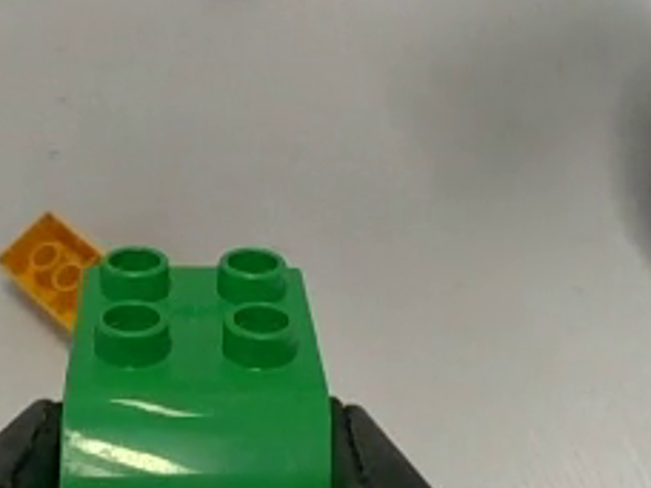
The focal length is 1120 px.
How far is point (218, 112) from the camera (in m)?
0.508
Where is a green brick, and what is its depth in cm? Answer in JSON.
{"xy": [195, 480], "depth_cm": 12.7}
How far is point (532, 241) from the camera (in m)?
0.437
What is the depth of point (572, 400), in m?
0.400
